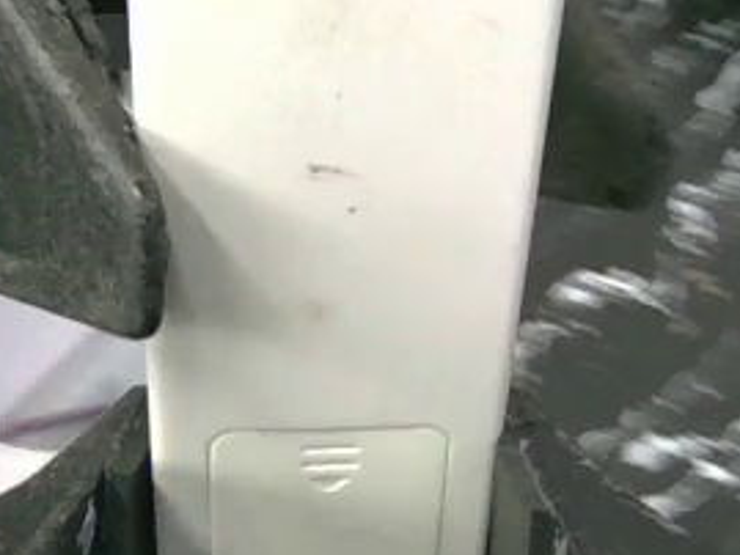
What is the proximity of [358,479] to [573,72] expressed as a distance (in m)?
0.066

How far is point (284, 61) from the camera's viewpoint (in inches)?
3.88

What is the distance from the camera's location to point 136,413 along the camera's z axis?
13.3 centimetres

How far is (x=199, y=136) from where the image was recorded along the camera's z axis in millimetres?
101

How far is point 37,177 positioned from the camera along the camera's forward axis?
10.4 centimetres

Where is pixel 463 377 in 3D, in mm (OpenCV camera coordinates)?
(9, 10, 115)

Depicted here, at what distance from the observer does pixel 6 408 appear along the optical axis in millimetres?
898

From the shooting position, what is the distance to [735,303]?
1.831 feet

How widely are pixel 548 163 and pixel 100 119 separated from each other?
0.259 ft

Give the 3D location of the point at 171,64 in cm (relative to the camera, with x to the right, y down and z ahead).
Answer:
(-1.6, -1.8, 9.8)

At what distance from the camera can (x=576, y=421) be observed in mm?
581

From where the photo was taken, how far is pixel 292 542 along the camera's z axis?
4.87 inches

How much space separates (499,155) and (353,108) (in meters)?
0.013

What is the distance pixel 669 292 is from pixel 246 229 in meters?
0.507

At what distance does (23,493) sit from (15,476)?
0.460 m

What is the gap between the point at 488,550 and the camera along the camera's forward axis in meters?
0.134

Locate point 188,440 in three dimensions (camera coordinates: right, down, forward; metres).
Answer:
(-0.018, 0.016, 0.117)

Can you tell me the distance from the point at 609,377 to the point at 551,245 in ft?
0.316
